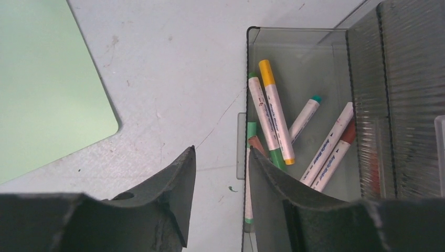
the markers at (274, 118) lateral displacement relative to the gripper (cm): right: 5.8
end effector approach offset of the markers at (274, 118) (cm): 8.6
